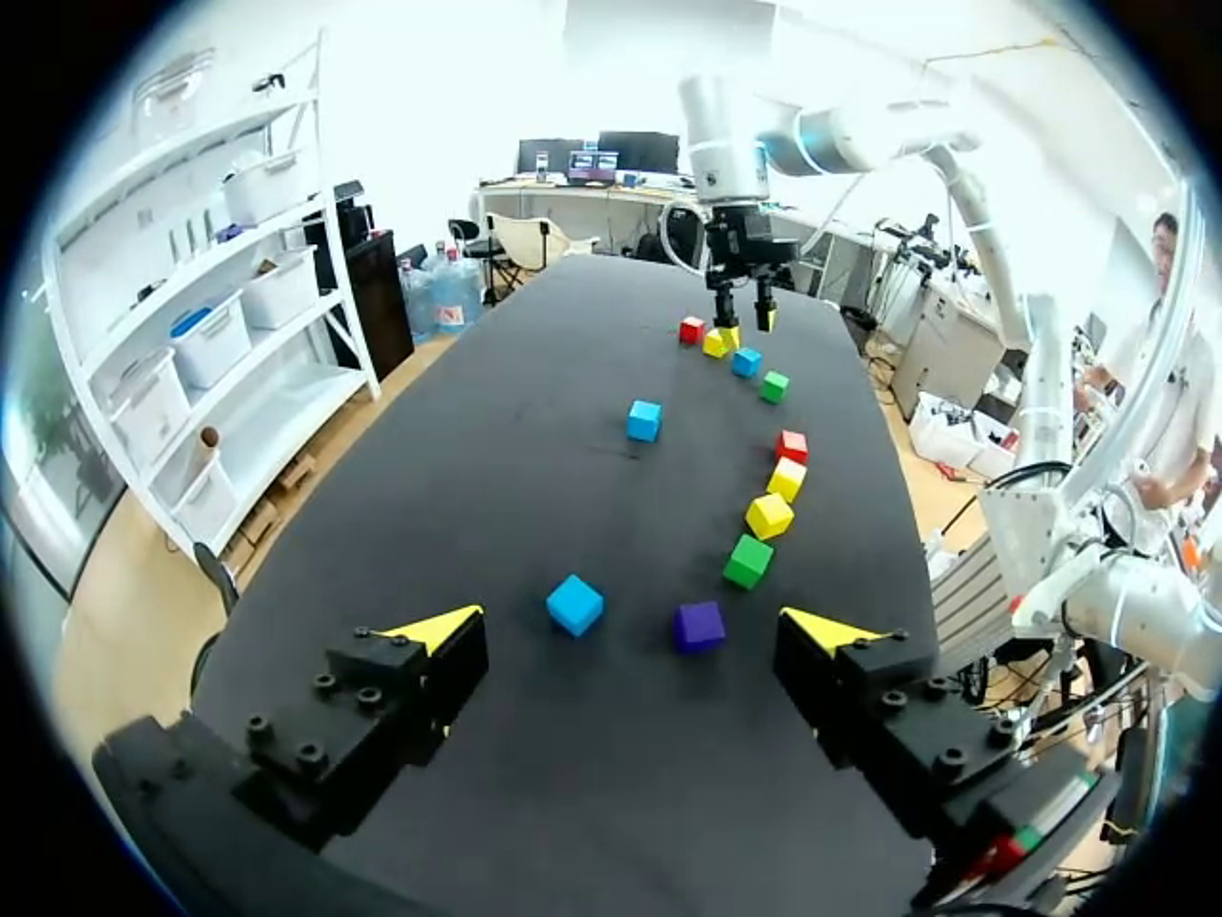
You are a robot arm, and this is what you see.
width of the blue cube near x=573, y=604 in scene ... 0.038 metres.
